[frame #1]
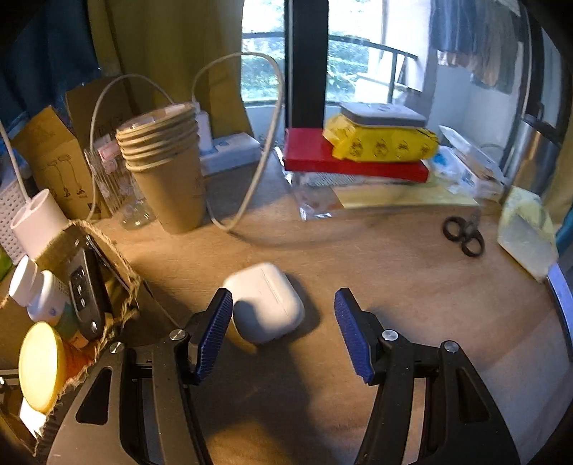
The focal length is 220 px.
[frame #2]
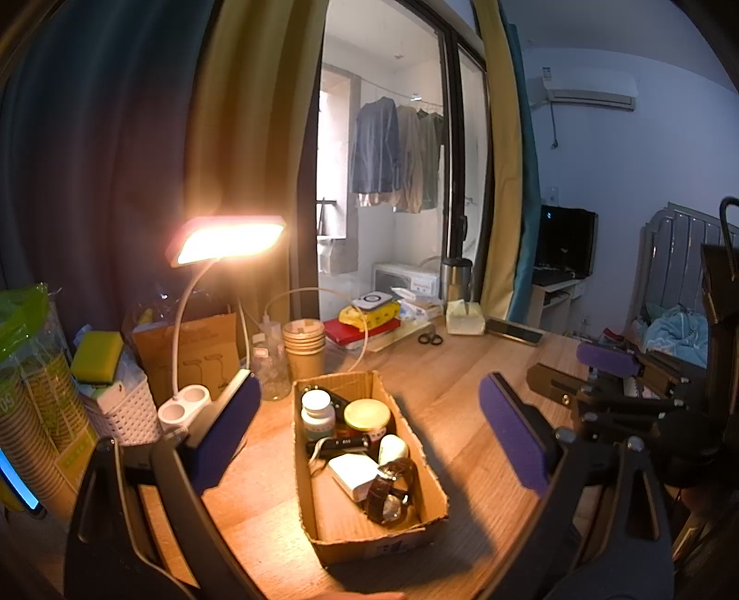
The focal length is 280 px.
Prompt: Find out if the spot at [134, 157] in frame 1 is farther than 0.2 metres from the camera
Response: no

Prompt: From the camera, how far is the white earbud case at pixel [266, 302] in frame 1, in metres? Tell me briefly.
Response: About 0.126 metres from the camera.

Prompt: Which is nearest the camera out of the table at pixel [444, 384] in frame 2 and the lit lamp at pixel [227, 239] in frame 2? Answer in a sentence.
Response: The lit lamp sits closer.

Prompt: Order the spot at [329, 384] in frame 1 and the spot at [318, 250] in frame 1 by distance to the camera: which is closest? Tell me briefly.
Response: Going with the spot at [329, 384] in frame 1.

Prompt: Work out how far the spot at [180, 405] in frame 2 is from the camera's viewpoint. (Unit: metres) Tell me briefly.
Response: 0.296 metres, roughly.

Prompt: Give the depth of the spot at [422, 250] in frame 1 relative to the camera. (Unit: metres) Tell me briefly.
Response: Roughly 0.175 metres from the viewpoint.

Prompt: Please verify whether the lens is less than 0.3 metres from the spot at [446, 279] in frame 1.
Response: yes

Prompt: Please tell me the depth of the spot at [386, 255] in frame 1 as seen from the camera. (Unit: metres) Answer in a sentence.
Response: The camera is 0.174 metres from the spot at [386, 255] in frame 1.

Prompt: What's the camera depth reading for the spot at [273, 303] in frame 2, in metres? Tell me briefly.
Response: Approximately 0.577 metres.

